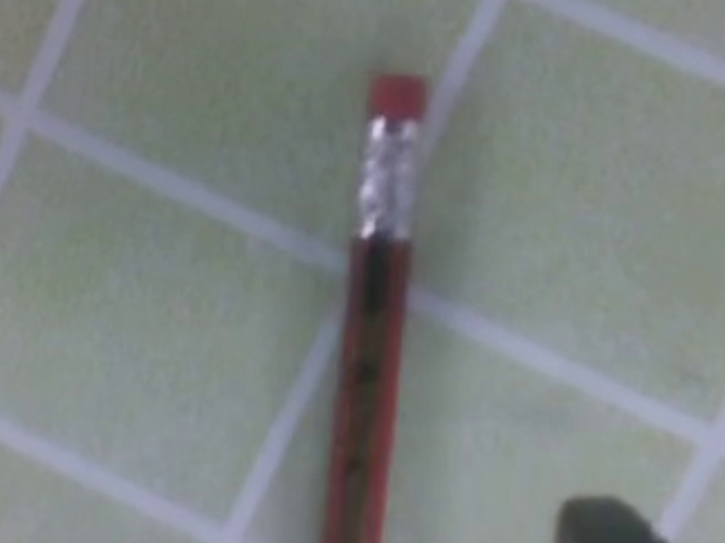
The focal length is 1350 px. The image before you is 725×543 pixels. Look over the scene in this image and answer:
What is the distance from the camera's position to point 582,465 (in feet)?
0.573

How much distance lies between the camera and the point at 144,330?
180 mm

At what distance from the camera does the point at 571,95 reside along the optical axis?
0.172 meters

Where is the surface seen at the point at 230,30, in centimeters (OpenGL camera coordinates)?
(-1.7, 3.1, -17.6)

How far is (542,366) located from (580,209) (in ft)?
0.067

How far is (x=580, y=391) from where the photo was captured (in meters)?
0.174

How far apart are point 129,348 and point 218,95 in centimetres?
3.6

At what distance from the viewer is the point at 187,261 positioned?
179 mm

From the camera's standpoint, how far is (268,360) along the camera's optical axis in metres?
0.178

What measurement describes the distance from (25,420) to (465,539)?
0.062m

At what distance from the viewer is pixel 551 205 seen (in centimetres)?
17.3

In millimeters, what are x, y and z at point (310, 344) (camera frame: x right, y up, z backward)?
(-7, -10, -178)

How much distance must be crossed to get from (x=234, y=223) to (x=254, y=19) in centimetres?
2.6

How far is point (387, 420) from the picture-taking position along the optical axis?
0.177m

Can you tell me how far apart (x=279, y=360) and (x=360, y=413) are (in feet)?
0.042

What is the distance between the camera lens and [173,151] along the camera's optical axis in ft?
0.584

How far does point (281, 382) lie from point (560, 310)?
0.122 ft

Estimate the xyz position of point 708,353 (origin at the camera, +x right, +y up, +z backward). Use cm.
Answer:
(4.3, -1.0, -17.2)
